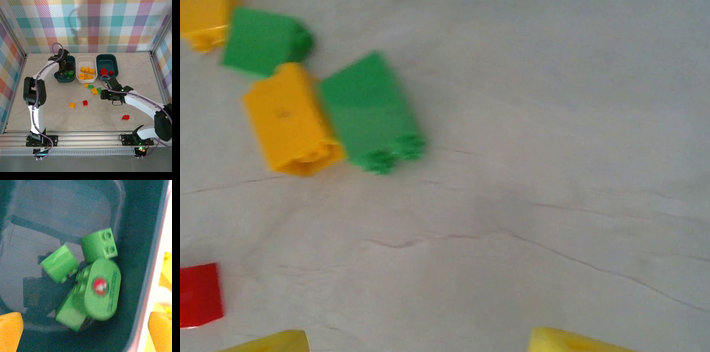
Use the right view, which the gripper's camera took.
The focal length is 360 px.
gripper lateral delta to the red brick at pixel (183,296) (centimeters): left by 12.0
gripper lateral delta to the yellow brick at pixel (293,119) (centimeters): left by 5.3
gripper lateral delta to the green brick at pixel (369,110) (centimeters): left by 1.9
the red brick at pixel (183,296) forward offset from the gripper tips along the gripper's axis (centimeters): 7.9
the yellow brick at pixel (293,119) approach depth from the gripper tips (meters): 0.091
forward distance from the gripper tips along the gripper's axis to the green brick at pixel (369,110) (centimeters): 8.4
